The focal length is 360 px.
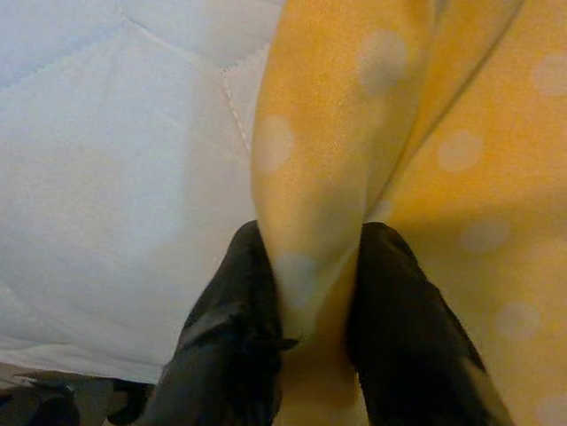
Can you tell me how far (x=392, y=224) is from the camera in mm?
91

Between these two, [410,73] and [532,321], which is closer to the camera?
[410,73]

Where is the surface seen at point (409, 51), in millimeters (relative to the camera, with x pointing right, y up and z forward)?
(24, 30, 66)

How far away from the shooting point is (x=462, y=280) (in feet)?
0.301

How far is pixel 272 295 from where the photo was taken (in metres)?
0.064

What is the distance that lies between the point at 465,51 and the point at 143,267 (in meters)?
0.106

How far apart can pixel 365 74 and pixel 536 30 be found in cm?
4.4

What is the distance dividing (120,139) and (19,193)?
40 mm

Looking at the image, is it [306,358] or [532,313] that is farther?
[532,313]

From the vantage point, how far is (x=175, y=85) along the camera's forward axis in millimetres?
99

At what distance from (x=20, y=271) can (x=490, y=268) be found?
149mm

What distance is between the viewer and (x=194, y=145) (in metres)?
0.101

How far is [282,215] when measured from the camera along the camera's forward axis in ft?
0.213

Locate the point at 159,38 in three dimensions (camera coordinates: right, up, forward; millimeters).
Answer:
(-34, 48, 99)

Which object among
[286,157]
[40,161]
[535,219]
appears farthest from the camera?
[40,161]

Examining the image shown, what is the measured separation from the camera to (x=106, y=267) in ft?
0.383

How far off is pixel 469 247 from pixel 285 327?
5.2 centimetres

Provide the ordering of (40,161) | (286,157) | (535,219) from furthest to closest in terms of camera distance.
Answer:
(40,161), (535,219), (286,157)

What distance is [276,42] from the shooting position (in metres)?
0.072

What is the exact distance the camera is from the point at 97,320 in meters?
0.135

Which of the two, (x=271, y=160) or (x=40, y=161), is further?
(x=40, y=161)

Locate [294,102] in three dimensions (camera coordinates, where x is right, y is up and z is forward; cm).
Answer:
(0.2, 2.0, 6.5)

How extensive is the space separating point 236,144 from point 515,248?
7.5cm
